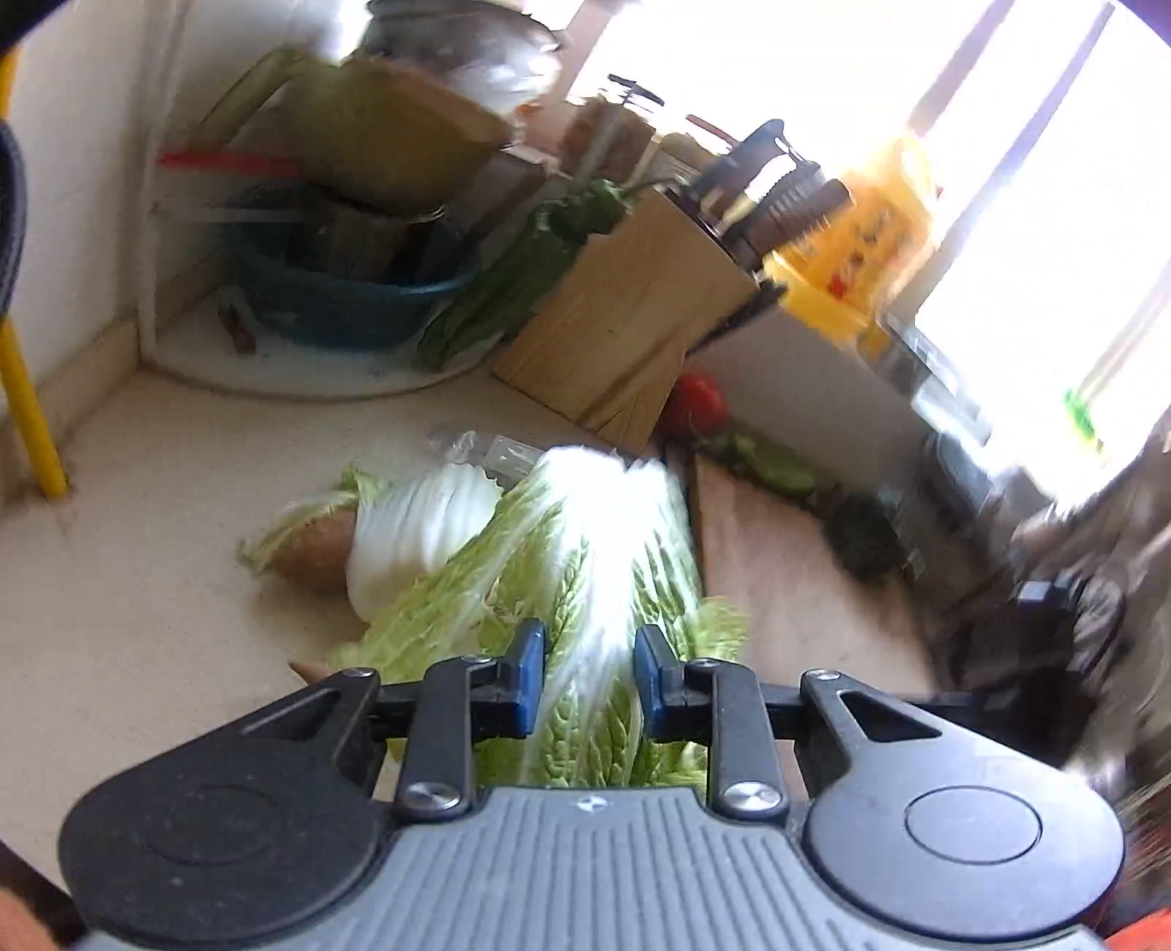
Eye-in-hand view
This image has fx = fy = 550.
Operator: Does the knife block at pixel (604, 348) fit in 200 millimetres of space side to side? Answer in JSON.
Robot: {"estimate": true}
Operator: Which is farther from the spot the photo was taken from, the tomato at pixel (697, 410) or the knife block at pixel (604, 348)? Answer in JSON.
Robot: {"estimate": "tomato"}
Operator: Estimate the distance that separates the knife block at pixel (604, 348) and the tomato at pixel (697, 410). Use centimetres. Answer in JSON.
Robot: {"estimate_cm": 11.9}
